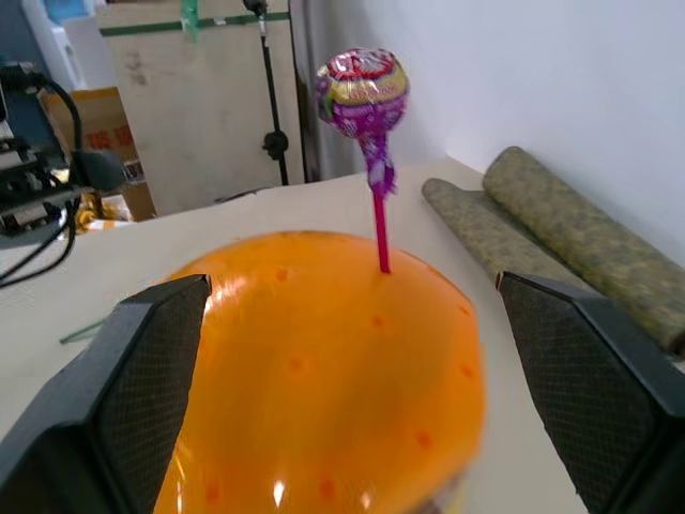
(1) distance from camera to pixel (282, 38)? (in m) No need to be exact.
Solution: Approx. 0.98 meters
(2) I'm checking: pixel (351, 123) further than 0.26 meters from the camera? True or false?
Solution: False
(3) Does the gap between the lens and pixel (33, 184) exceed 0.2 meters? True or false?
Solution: True
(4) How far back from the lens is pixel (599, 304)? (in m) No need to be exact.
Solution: Approx. 0.07 meters
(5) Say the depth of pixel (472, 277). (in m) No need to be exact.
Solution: Approx. 0.45 meters
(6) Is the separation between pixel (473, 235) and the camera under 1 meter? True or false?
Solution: True
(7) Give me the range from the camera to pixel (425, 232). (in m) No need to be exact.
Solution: Approx. 0.55 meters
